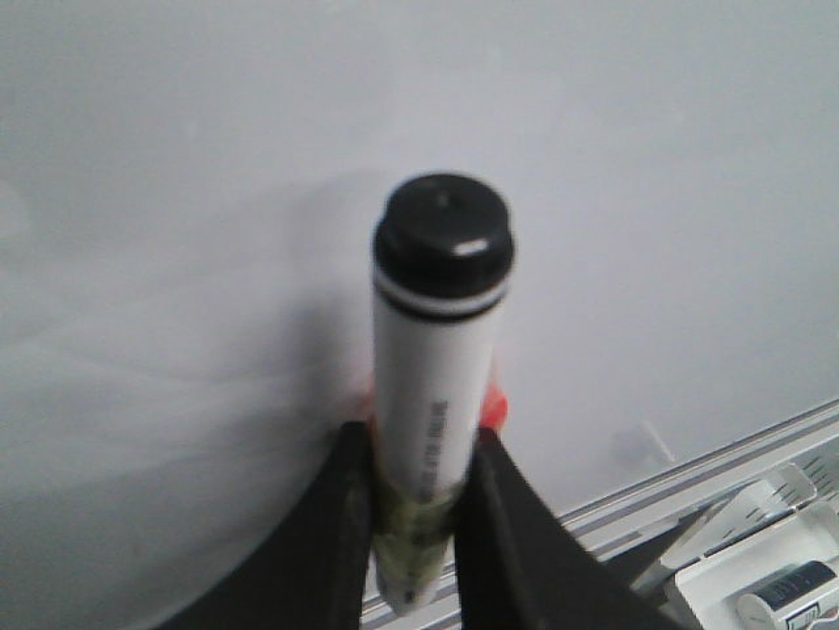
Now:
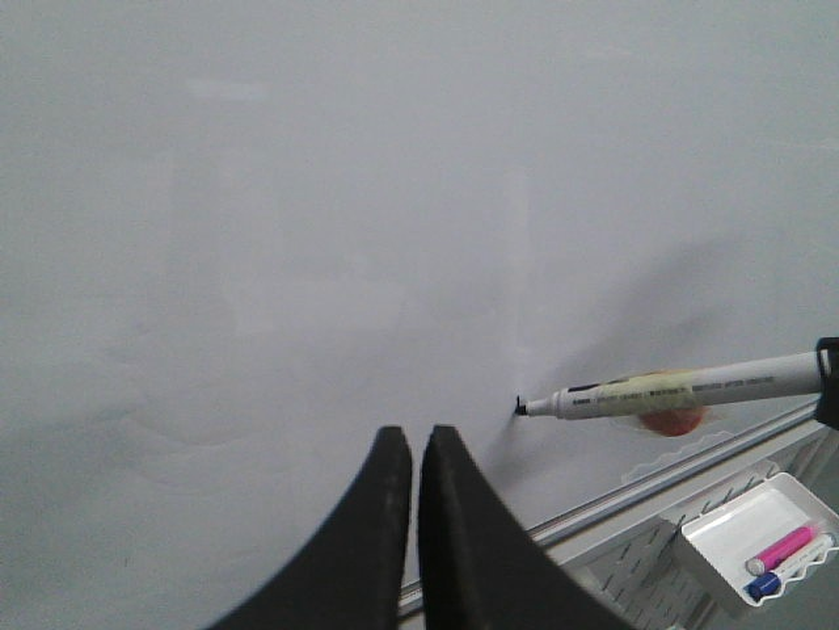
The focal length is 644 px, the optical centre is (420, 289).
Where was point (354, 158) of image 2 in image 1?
out of view
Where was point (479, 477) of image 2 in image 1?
on the gripper
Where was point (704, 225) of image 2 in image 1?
out of view
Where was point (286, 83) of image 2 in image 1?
out of view
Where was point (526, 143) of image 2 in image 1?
out of view
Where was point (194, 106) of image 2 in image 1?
out of view
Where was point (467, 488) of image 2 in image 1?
on the gripper
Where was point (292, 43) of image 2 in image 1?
out of view
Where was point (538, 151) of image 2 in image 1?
out of view
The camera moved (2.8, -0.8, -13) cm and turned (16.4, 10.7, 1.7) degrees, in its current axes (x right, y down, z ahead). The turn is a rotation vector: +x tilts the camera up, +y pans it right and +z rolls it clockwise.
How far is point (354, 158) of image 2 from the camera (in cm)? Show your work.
In image 1: out of view, so can't triangulate
Estimated depth ≈ 18.9 cm
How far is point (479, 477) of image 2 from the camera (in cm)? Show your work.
In image 1: it moves with the camera, so can't triangulate
Estimated depth ≈ 9.4 cm
